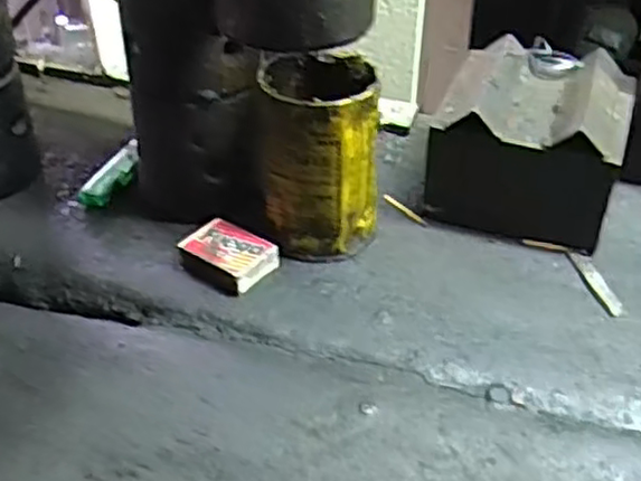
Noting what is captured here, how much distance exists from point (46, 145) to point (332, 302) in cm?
29.9

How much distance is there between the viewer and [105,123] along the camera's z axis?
2.249 feet

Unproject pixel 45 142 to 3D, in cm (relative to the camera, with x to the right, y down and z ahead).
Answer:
(-22.3, -7.9, 63.5)

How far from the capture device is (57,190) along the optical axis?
22.61 inches

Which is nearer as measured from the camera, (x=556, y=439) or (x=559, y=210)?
(x=556, y=439)

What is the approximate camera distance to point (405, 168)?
0.599 meters

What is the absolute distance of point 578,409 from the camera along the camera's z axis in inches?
15.91

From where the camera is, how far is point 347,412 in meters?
0.404

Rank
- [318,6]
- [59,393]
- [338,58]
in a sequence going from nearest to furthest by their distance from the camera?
[318,6] → [59,393] → [338,58]

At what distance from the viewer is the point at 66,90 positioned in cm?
70.3

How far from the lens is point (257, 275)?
18.94 inches

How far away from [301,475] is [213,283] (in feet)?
0.486

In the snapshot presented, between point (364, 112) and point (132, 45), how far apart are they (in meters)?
0.153

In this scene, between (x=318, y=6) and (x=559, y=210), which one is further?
(x=559, y=210)

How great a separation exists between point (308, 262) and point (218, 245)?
0.058 m

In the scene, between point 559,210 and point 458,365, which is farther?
point 559,210

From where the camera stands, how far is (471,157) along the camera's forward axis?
493 millimetres

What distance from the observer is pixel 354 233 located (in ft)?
1.633

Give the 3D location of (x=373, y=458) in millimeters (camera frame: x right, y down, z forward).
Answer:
(26, 107, 382)

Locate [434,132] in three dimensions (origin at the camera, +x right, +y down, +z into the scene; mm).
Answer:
(74, -70, 498)

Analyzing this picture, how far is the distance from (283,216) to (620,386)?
0.730ft

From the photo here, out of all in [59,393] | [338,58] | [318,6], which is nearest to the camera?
[318,6]

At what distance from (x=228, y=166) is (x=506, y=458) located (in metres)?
0.254
